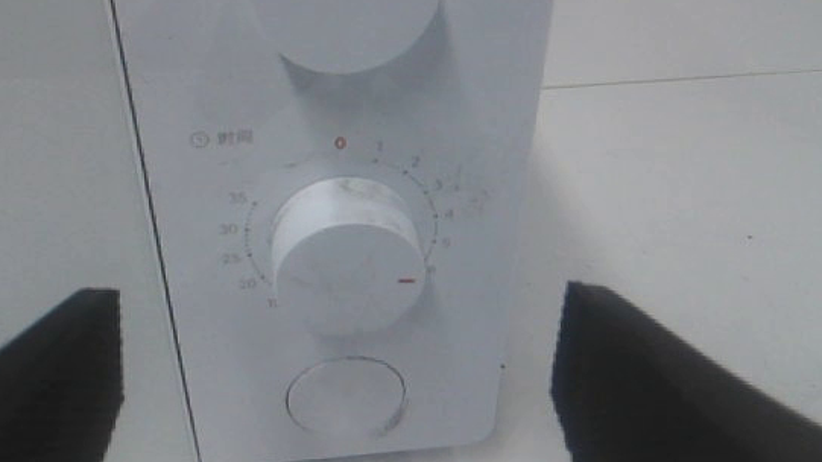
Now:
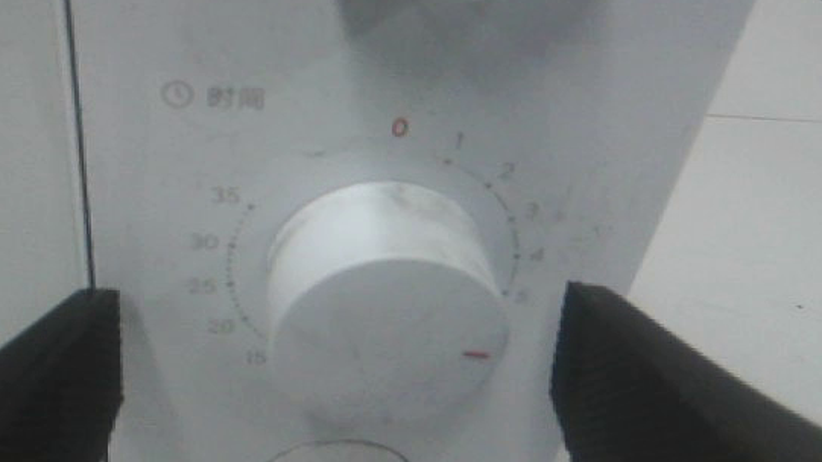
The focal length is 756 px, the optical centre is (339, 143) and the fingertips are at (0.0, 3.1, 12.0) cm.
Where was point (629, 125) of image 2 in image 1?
[488, 124]
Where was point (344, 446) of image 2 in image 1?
[345, 361]
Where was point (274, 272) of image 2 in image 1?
[273, 243]
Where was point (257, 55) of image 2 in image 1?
[244, 110]
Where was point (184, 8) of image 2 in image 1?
[197, 89]
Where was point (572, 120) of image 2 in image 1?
[449, 125]
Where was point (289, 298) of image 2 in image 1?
[281, 256]
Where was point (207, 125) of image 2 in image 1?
[220, 156]
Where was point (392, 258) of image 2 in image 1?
[337, 225]
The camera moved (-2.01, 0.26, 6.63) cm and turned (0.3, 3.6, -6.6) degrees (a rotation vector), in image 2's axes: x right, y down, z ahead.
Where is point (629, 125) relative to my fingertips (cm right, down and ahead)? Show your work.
Same point in image 1: (488, 124)
Lens distortion: small
Without the rotation = (488, 124) rotated by (-0.3, -3.6, 6.6) degrees = (440, 142)
Parallax in x = 440 - 629 = -189 px
Pixels from centre = 440 - 339 = 101 px
Depth = (focal length * move right - pixels from centre * move ahead) / parallax = (756 * (-2.01) - 101 * 6.63) / (-189) = (-1519.56 - 669.63) / (-189) = -2189.19 / (-189) = 11.6 cm
Right of the camera = (x - centre x) * depth / focal length = (629 - 339) * 11.6 / 756 = 4.4 cm
Down from the camera = (y - centre y) * depth / focal length = (125 - 143) * 11.6 / 756 = -0.3 cm
From the fingertips = (right, down, depth) - fingertips = (4.4, -0.3, 11.6) - (0.0, 3.1, 12.0) = (4.4, -3.4, -0.4) cm
Between the fingers? no
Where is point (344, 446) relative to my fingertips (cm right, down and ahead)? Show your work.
Same point in image 1: (345, 361)
Lens distortion: small
Without the rotation = (345, 361) rotated by (-0.3, -3.6, 6.6) degrees = (272, 362)
Parallax in y = 362 - 446 = -84 px
Pixels from centre = 362 - 143 = 219 px
Depth = (focal length * move down - pixels from centre * move ahead) / parallax = (756 * 0.26 - 219 * 6.63) / (-84) = (196.56 - 1451.97) / (-84) = -1255.41 / (-84) = 14.9 cm
Right of the camera = (x - centre x) * depth / focal length = (344 - 339) * 14.9 / 756 = 0.1 cm
Down from the camera = (y - centre y) * depth / focal length = (446 - 143) * 14.9 / 756 = 6.0 cm
From the fingertips = (right, down, depth) - fingertips = (0.1, 6.0, 14.9) - (0.0, 3.1, 12.0) = (0.1, 2.9, 2.9) cm
Between the fingers? no
